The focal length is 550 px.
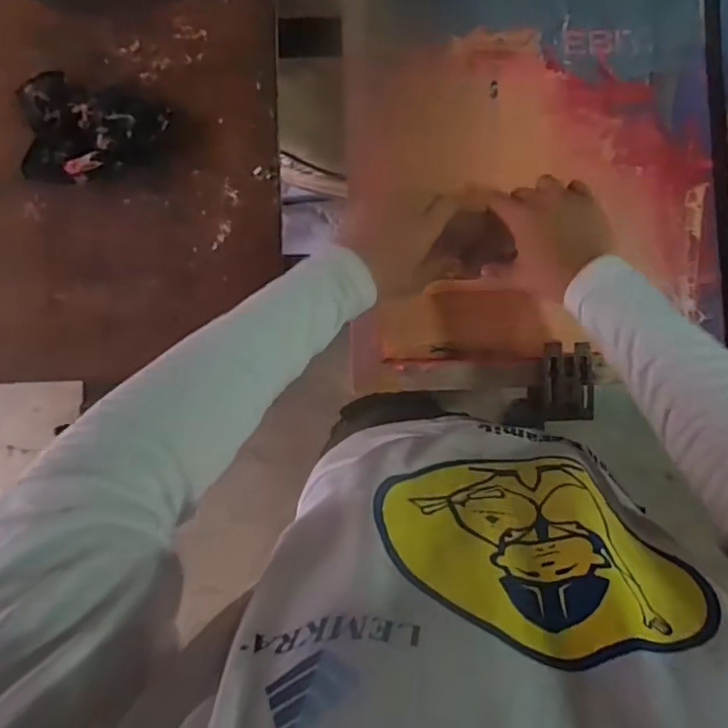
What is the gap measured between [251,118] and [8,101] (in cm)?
28.1

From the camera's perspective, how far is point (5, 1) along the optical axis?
0.649 metres

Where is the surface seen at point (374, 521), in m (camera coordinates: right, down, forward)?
(0.010, 0.086, 0.325)

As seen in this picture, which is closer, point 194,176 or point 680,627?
point 680,627

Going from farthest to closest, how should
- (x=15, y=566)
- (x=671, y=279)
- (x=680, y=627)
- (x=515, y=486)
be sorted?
1. (x=671, y=279)
2. (x=515, y=486)
3. (x=15, y=566)
4. (x=680, y=627)

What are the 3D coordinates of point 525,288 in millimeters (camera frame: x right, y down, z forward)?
(151, -71, 480)

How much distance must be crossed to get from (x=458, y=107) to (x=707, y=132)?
0.282m

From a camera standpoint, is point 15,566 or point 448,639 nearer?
point 448,639

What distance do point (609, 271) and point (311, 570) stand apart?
1.017ft

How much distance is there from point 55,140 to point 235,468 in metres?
1.124

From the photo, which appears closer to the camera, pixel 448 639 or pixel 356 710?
pixel 356 710

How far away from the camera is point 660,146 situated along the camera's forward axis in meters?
0.554

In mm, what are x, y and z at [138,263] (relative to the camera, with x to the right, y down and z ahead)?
(-232, -113, 630)

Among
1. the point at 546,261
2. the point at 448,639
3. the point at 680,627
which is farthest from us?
the point at 546,261

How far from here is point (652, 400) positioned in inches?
15.42

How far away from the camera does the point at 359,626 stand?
241 mm

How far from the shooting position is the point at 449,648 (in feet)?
0.764

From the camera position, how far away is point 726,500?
0.352 metres

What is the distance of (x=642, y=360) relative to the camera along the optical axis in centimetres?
39.2

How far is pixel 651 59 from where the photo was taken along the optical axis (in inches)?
21.71

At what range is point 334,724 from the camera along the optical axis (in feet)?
0.675

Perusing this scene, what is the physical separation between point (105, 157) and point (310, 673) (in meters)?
0.575

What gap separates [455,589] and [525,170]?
0.477 metres
